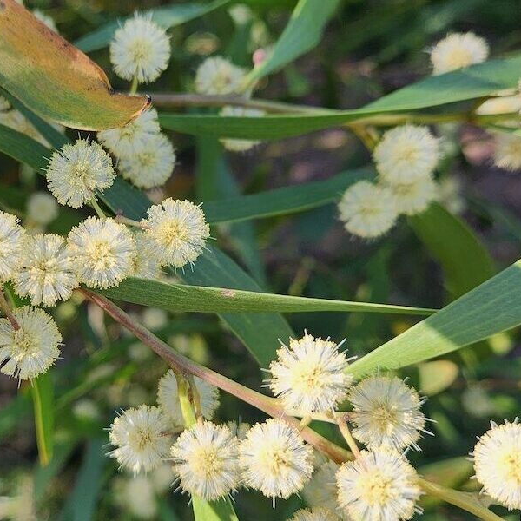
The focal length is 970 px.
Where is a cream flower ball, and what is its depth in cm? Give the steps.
Position in the image: (309, 375)
Endpoints: (271, 375), (349, 375)
Size in pixels = 349 - 271 = 78 px
Physical size ≈ 1.0 cm
Distance from the camera = focal length × physical size / size in pixels = 970 × 1.0 / 78 = 12.4 cm
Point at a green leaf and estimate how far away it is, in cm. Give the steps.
Position in the image: (235, 299)
Endpoints: (97, 291), (433, 312)
Size in pixels = √((433 - 97)² + (312 - 291)²) = 337 px
Physical size ≈ 4.6 cm
Distance from the camera = focal length × physical size / size in pixels = 970 × 4.6 / 337 = 13.2 cm
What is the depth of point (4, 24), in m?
0.13
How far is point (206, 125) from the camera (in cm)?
16.1
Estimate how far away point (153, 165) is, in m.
0.15
